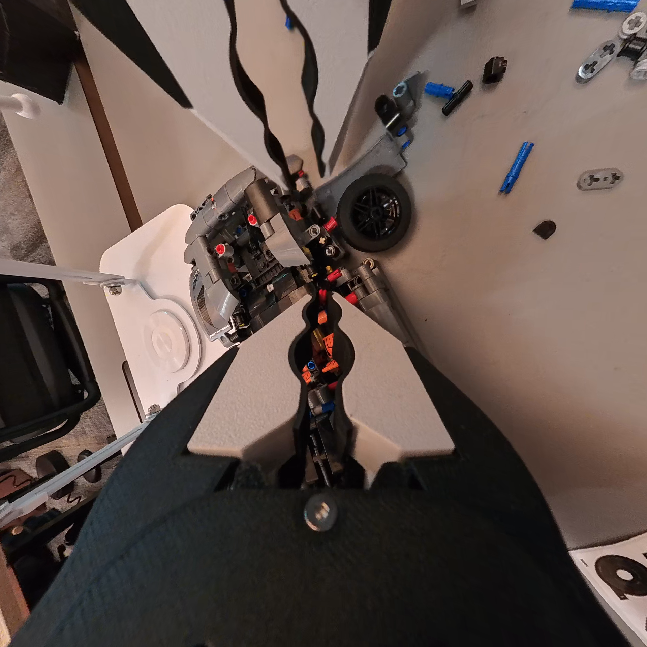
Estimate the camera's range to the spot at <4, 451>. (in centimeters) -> 80.6
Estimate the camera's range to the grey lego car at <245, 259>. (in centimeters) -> 18.6
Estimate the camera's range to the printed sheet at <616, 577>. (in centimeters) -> 15.5
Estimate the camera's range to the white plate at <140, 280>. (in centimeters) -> 27.6
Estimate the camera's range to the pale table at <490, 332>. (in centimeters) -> 16.2
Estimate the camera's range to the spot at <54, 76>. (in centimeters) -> 26.6
